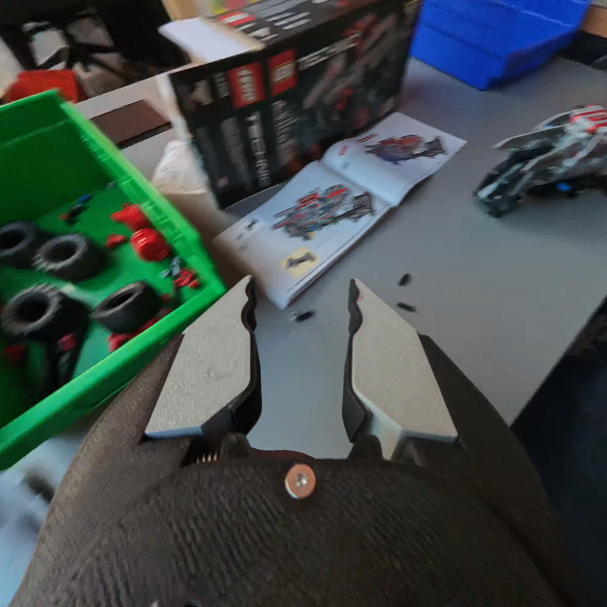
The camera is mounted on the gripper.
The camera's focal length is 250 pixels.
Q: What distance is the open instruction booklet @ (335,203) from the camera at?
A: 32.0 centimetres
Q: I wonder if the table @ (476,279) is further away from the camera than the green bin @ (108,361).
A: yes
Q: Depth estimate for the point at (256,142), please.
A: 28.7 centimetres
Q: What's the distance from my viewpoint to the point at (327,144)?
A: 36.5 centimetres
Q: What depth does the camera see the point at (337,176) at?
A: 33.7 centimetres
